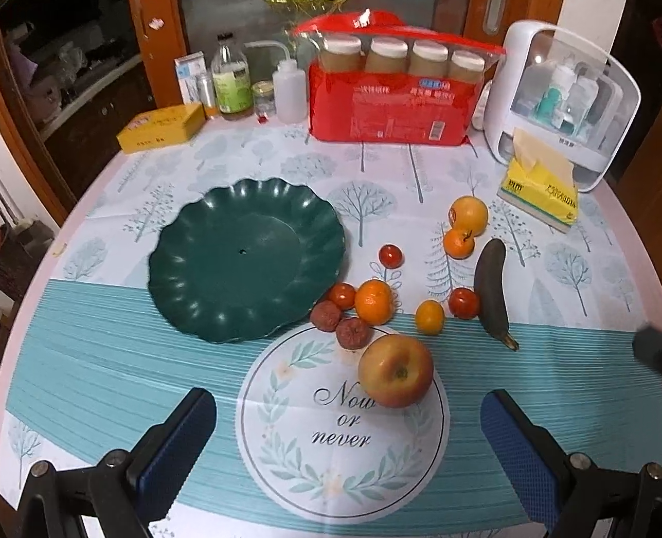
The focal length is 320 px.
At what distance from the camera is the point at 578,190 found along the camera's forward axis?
48.2 centimetres

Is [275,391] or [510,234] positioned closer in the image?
[275,391]

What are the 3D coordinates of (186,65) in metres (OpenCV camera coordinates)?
(-0.325, -0.465, 0.550)

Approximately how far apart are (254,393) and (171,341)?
4.62 inches

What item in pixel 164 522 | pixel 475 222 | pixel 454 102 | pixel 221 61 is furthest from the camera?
pixel 221 61

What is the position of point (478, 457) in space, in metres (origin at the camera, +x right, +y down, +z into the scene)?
(0.142, 0.178, 0.240)

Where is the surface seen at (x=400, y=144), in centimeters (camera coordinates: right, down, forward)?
(12.3, -22.9, 53.4)

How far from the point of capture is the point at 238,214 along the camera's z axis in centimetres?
41.8

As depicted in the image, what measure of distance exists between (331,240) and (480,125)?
47.3 centimetres

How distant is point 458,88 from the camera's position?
420 millimetres

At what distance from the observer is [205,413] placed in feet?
0.319

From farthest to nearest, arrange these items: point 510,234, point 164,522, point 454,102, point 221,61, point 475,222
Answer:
point 221,61
point 454,102
point 510,234
point 475,222
point 164,522

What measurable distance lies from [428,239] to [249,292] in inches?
9.17

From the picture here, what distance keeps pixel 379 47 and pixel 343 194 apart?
23.9 cm

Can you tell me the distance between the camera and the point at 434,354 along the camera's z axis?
307mm

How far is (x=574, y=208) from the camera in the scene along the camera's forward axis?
14.99 inches

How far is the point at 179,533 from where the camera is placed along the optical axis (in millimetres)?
195

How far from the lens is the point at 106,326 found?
0.326 meters

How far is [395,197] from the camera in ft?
1.465

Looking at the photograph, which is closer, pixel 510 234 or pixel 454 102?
pixel 510 234

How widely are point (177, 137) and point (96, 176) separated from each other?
3.445ft

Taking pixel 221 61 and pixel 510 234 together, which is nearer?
pixel 510 234

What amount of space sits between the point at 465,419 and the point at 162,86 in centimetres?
91.6
